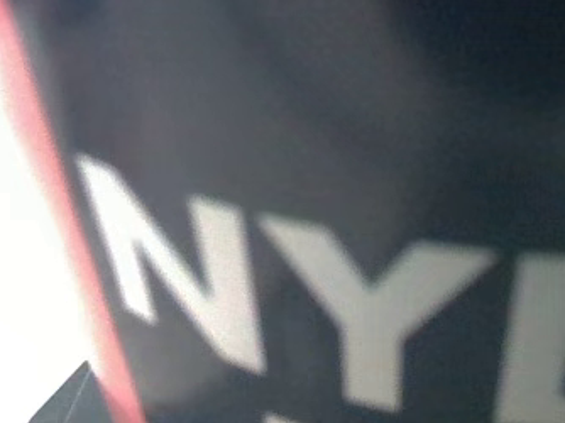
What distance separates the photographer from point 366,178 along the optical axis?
1.83 inches

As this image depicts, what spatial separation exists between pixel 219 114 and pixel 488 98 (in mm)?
19

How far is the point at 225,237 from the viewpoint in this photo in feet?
0.174

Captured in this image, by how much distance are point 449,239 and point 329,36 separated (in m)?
0.016

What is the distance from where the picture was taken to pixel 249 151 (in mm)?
49

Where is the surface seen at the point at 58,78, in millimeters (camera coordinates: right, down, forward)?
(-17, -10, 54)

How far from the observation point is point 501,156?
43mm

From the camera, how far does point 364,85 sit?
1.73 inches

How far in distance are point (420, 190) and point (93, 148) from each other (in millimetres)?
27

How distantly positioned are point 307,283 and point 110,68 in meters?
0.021

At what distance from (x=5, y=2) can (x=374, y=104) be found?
29 mm

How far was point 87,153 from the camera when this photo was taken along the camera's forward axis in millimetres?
57

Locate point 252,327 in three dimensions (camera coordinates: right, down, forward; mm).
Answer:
(-2, 10, 56)

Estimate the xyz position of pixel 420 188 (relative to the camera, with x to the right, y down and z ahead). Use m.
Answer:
(0.010, -0.002, 0.046)

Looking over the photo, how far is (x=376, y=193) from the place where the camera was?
1.84 inches

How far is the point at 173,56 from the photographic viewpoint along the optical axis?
0.157 ft

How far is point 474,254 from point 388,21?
0.057ft

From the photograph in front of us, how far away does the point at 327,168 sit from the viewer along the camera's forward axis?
4.7cm
